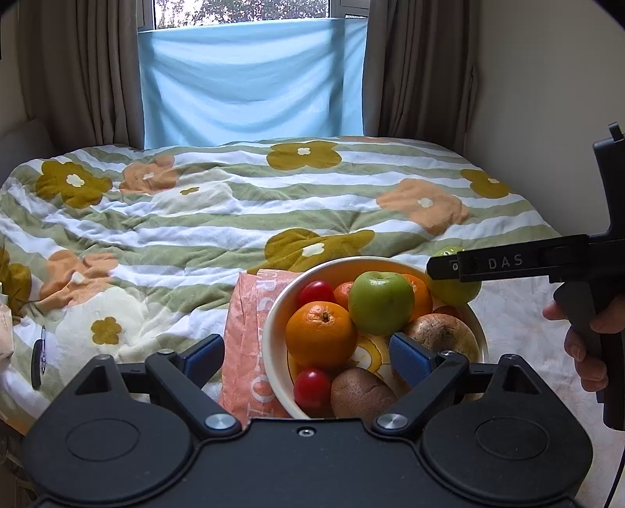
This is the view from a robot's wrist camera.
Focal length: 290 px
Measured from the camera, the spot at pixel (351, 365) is 225 millimetres away.
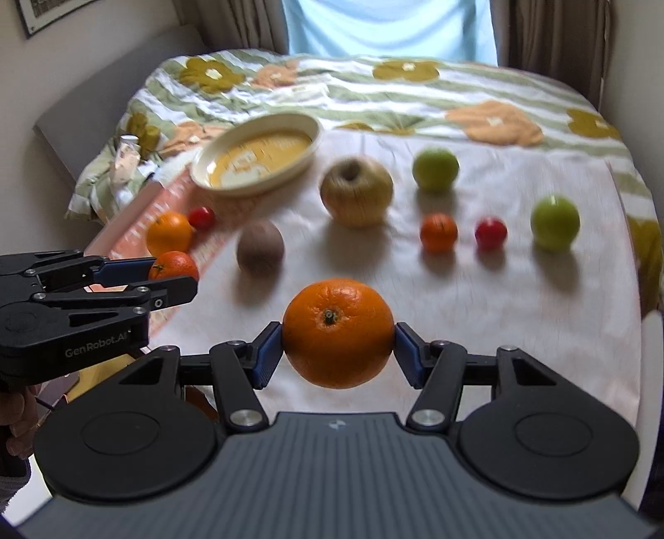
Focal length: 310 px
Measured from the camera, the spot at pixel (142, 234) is 378 millimetres away.
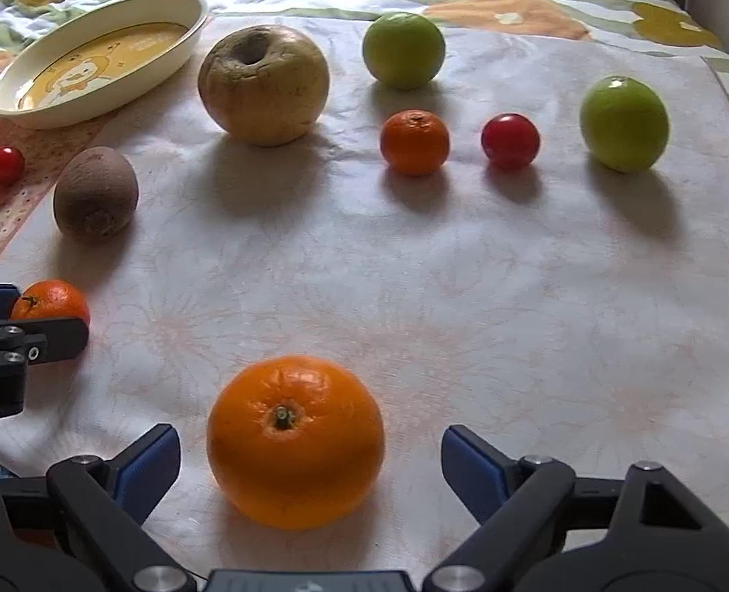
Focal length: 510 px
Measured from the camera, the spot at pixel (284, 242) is 239 millimetres away.
